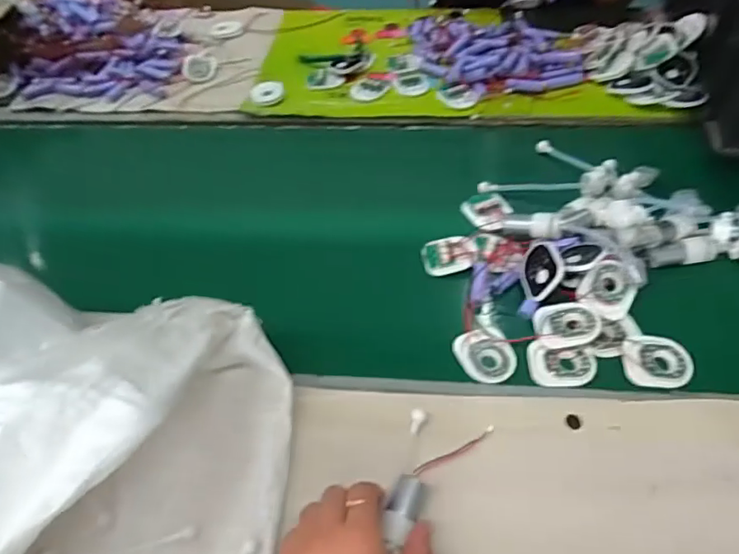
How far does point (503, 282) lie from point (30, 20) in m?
0.862

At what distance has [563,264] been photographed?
507mm

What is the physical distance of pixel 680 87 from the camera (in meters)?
0.729

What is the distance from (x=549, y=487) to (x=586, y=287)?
0.202 m

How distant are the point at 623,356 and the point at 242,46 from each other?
0.803 meters

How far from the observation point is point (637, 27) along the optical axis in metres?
0.795

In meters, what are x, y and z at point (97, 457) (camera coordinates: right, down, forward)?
(-0.146, 0.097, 0.283)

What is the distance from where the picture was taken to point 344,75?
83.2cm

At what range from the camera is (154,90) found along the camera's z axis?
33.20 inches

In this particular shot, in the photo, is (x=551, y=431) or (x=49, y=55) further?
(x=49, y=55)

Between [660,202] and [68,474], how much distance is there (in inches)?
24.29

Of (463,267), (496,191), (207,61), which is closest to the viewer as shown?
(463,267)

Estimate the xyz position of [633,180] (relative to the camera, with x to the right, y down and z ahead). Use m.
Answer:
(0.301, -0.111, 0.601)

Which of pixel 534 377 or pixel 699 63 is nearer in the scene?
pixel 534 377

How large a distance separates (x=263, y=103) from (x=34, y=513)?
0.653m

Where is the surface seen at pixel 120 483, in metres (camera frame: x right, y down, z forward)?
(-0.210, 0.174, 0.443)

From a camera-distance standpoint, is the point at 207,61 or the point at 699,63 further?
the point at 207,61

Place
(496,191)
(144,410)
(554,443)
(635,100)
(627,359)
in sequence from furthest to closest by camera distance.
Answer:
(635,100)
(496,191)
(627,359)
(554,443)
(144,410)

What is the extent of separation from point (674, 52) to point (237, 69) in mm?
668

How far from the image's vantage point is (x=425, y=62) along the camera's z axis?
832 mm

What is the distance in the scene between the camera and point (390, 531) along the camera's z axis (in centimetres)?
38.8

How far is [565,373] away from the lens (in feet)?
1.599

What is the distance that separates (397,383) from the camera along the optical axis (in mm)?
492
